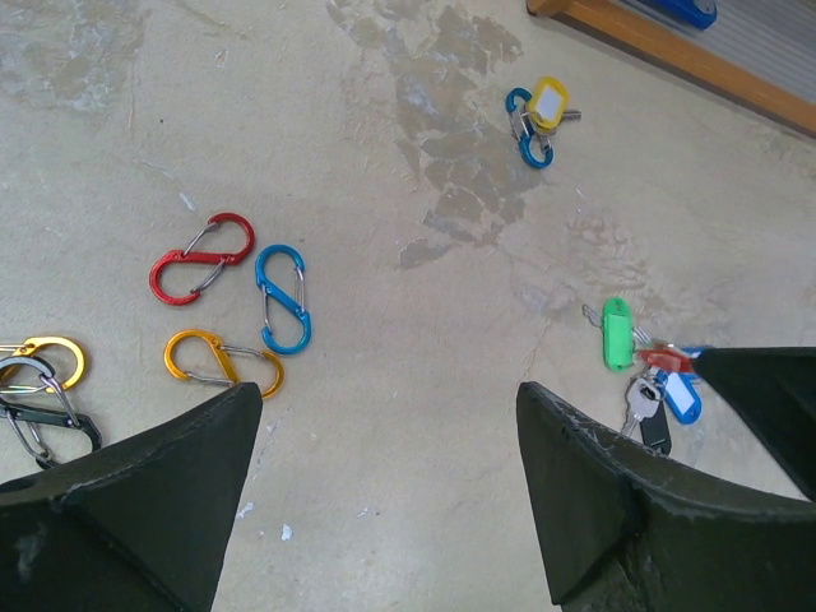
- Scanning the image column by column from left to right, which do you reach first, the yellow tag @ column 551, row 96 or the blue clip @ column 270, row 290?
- The blue clip.
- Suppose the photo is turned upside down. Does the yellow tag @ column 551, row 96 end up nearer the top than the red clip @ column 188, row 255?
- No.
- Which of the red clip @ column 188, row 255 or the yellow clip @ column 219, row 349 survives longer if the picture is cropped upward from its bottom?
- The red clip.
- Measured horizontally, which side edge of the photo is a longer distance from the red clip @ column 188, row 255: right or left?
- Right.
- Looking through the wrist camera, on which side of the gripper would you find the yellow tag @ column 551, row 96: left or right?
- Right.
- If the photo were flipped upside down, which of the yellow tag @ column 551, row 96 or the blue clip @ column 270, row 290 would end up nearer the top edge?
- The blue clip.
